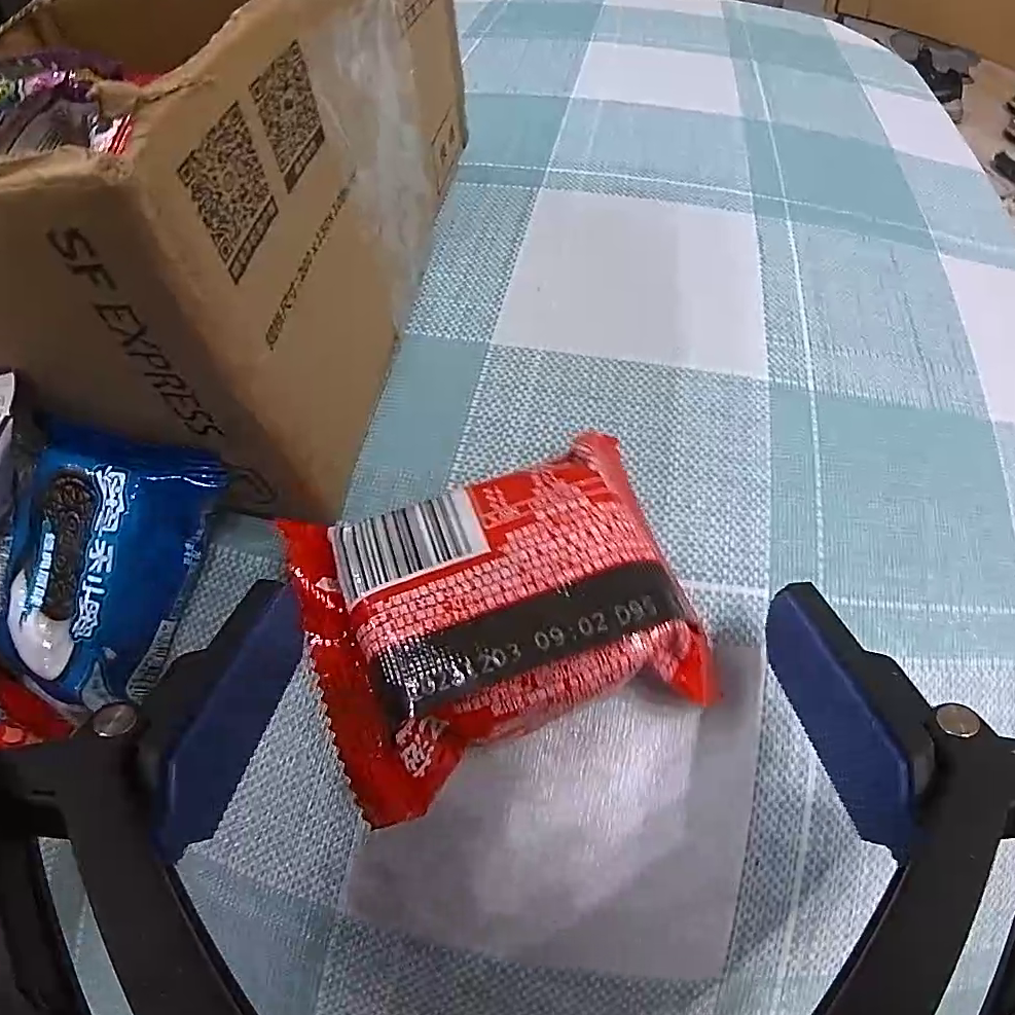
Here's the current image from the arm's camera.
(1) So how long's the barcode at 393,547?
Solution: roughly 0.028 m
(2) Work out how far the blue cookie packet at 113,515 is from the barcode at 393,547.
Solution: roughly 0.059 m
